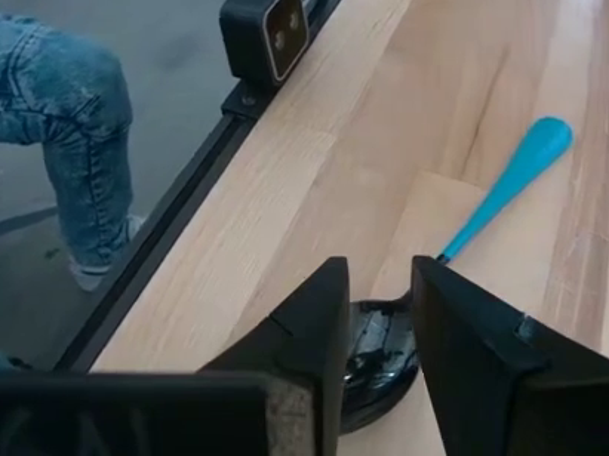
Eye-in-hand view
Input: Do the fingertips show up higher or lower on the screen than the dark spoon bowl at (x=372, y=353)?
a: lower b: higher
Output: b
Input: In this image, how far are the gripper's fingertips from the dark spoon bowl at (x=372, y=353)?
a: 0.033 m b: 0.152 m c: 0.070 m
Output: c
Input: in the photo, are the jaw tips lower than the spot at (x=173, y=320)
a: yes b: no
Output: b
